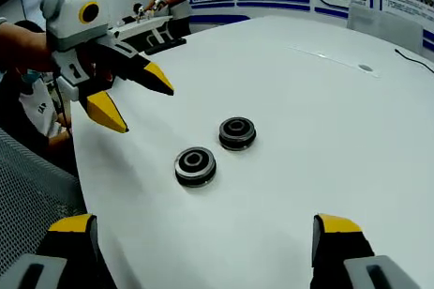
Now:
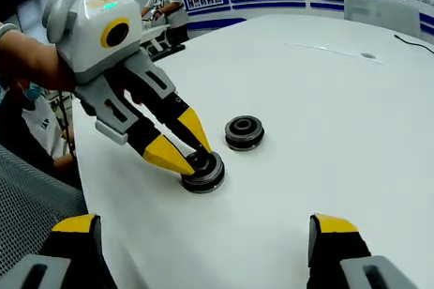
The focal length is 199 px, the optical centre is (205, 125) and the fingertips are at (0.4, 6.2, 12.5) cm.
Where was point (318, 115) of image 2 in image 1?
[310, 122]
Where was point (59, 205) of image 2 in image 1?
[56, 192]
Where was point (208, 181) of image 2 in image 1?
[200, 177]
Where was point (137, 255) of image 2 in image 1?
[130, 246]
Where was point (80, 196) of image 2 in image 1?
[76, 182]
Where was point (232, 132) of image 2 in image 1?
[226, 132]
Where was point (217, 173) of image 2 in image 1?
[209, 170]
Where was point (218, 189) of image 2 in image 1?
[210, 184]
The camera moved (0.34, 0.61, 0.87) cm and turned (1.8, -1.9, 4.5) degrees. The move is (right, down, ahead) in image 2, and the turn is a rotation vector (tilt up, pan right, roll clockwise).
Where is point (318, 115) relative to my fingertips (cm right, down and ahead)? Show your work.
Match in image 1: (310, 122)
Lens distortion: too large to triangulate
Depth: about 22.6 cm
Right of the camera: about 14.5 cm
Down from the camera: about -1.2 cm
From the fingertips = (right, down, depth) - fingertips = (14.5, -1.2, 22.6) - (0.4, 6.2, 12.5) = (14.1, -7.4, 10.1) cm
Between the fingers? no
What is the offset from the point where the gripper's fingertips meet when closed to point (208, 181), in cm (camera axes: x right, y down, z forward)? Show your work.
Match in image 1: (200, 177)
Lens distortion: small
Corrected for the turn = (200, 177) rotated by (-1.8, 1.9, -4.5) degrees = (211, 184)
Parallax in x = 211 - 208 = 3 px, too small to triangulate
Depth: about 17.2 cm
Right of the camera: about 0.3 cm
Down from the camera: about 5.0 cm
From the fingertips = (right, down, depth) - fingertips = (0.3, 5.0, 17.2) - (0.4, 6.2, 12.5) = (-0.1, -1.2, 4.7) cm
Between the fingers? no
